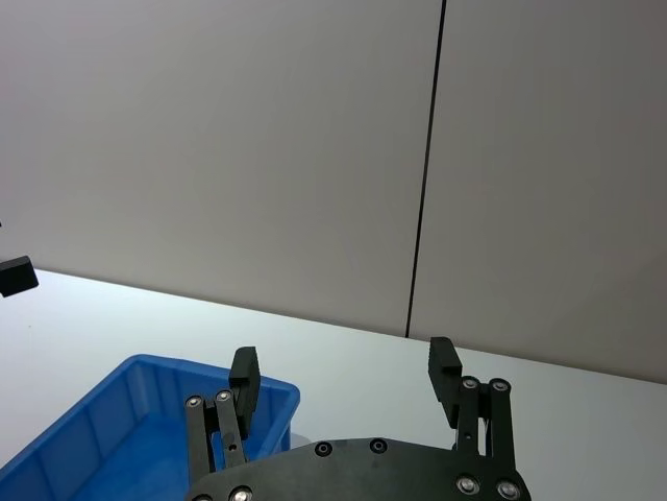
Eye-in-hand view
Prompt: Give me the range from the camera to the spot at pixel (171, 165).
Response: Approx. 0.596 meters

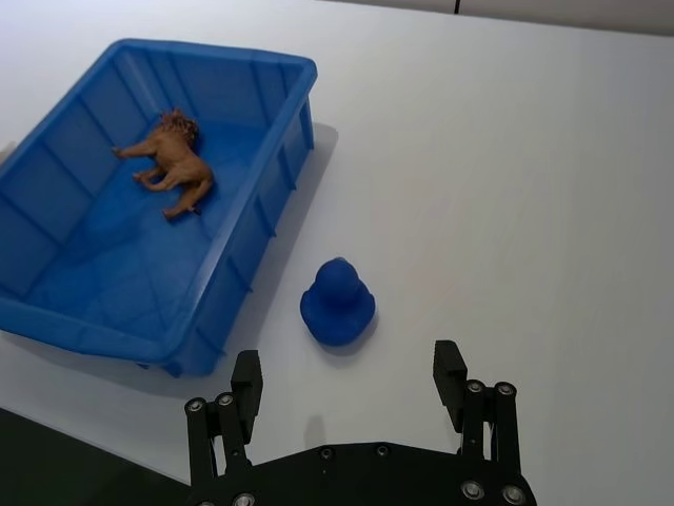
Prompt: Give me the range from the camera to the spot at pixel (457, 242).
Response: Approx. 0.303 meters

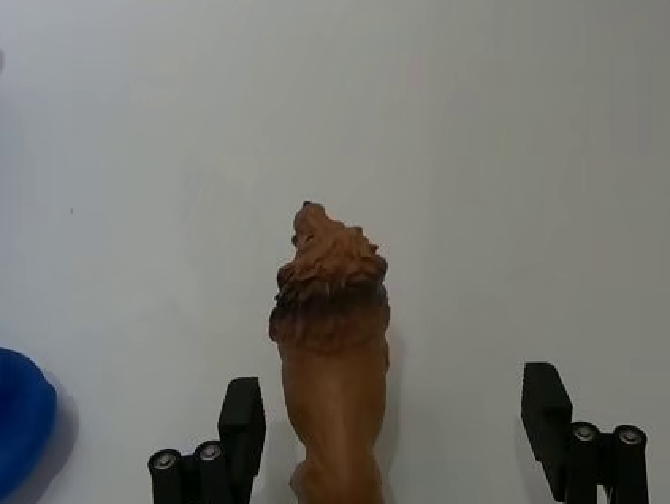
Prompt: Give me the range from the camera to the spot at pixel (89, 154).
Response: Approx. 0.263 meters

